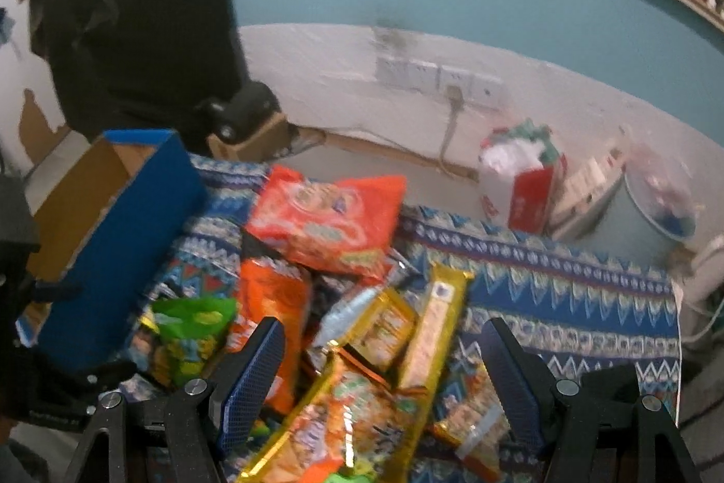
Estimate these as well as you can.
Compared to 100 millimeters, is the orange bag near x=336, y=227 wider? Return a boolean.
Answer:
false
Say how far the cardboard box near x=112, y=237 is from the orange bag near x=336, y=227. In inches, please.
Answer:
The distance is about 10.5 inches.
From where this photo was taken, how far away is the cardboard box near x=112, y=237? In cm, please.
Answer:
Estimated at 26.4 centimeters.
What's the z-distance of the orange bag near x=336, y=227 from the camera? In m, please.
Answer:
0.294 meters or so.
